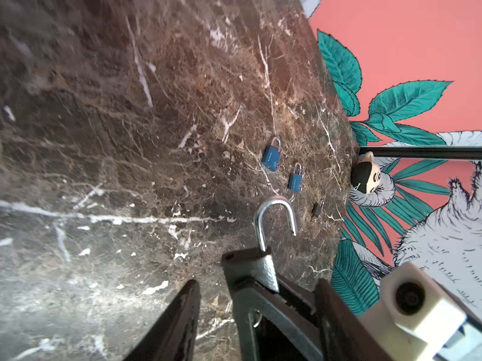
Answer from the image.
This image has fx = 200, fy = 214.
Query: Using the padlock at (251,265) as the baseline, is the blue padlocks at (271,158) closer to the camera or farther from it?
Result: Farther
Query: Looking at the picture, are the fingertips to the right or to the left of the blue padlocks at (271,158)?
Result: Left
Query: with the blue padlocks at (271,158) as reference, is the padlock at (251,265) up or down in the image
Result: Down
